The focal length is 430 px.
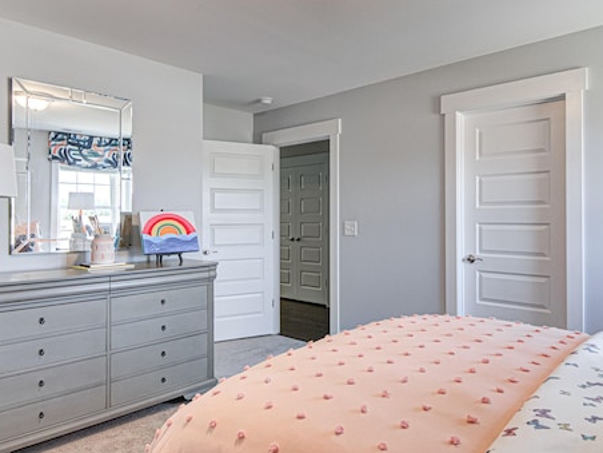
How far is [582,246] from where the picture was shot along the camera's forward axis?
277cm

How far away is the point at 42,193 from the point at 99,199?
35 cm

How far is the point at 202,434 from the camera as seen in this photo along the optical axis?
1.05 metres

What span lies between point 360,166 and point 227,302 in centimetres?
184

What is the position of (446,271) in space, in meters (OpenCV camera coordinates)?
(1.10, 0.34, 3.35)

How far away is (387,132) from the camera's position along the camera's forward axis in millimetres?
3666

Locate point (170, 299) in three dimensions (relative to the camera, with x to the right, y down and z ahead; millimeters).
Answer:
(-841, 465, 2694)

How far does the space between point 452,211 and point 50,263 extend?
282 centimetres

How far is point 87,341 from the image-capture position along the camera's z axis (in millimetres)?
2314

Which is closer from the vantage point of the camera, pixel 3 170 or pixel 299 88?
pixel 3 170

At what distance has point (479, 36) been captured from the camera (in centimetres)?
278

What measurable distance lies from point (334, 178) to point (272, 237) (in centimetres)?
99

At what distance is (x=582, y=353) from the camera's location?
147 cm

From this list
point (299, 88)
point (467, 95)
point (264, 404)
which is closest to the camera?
point (264, 404)

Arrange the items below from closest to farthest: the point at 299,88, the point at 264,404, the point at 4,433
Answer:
the point at 264,404, the point at 4,433, the point at 299,88

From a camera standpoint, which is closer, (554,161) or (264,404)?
(264,404)

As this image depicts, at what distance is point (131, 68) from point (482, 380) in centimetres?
290

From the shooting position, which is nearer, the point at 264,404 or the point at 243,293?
the point at 264,404

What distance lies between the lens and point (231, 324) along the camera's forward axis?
4.24 metres

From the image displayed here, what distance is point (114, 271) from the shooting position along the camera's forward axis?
7.96ft

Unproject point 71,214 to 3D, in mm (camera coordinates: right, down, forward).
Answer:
(-1488, -78, 2678)

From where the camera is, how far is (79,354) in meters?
2.28

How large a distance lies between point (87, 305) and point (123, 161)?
1.08 meters
